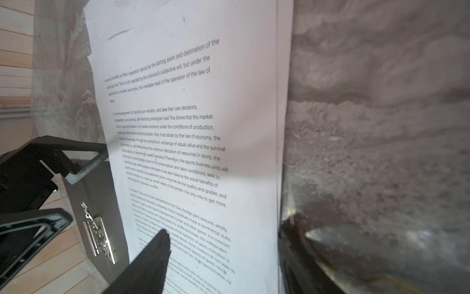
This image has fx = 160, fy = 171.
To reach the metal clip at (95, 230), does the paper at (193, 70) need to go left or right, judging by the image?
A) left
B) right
A
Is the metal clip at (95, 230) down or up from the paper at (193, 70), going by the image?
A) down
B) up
A
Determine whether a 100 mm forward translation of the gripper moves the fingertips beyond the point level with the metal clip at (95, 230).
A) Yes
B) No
B
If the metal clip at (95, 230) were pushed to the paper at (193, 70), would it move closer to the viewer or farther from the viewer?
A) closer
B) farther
A
